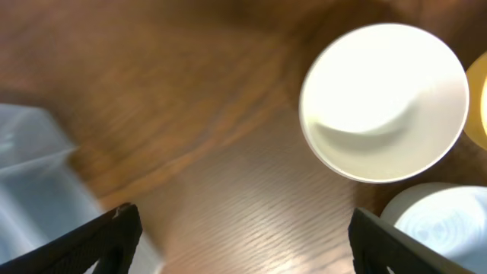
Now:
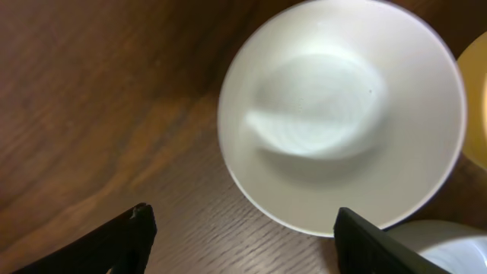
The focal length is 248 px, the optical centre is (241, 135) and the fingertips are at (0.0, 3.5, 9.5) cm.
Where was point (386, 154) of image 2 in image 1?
[409, 133]
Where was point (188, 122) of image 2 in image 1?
[267, 103]
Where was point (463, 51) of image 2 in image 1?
[474, 64]
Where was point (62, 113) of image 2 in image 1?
[171, 93]
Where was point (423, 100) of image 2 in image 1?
[441, 98]
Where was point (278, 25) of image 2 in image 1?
[342, 43]
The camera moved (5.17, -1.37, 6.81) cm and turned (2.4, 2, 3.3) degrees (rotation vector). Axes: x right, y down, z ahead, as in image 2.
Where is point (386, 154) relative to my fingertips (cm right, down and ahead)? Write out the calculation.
In image 1: (409, 133)
Lens distortion: small
Without the rotation = (409, 133) rotated by (-2.4, -2, -3.3) degrees = (397, 134)
Disparity in y = 134 − 154 = -20 px
Pixels from centre = 134 − 135 = -1 px
Depth = (focal length × move down − pixels from centre × move ahead) ÷ disparity = (248 × (-1.37) − (-1) × 6.81) ÷ (-20) = (-339.76 − (-6.81)) ÷ (-20) = -332.95 ÷ (-20) = 16.6 cm
Right of the camera ≈ 9.9 cm
Down from the camera ≈ 1.3 cm
Offset = (right, down, depth) − fingertips = (9.9, 1.3, 16.6) − (0.0, 3.5, 9.5) = (9.9, -2.2, 7.1) cm
Would the fingertips close on that exact spot? no
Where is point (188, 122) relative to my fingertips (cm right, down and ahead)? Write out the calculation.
In image 1: (267, 103)
Lens distortion: small
Without the rotation = (267, 103) rotated by (-2.4, -2, -3.3) degrees = (257, 112)
Disparity in x = 257 − 188 = 69 px
Pixels from centre = 257 − 241 = 16 px
Depth = (focal length × move right − pixels from centre × move ahead) ÷ disparity = (248 × 5.17 − 16 × 6.81) ÷ 69 = (1282.16 − 108.96) ÷ 69 = 1173.2 ÷ 69 = 17.0 cm
Right of the camera = (x − centre x) × depth ÷ focal length = (188 − 241) × 17.0 ÷ 248 = -3.6 cm
Down from the camera = (y − centre y) × depth ÷ focal length = (122 − 135) × 17.0 ÷ 248 = -0.9 cm
Offset = (right, down, depth) − fingertips = (-3.6, -0.9, 17.0) − (0.0, 3.5, 9.5) = (-3.6, -4.4, 7.5) cm
Would the fingertips close on that exact spot? no
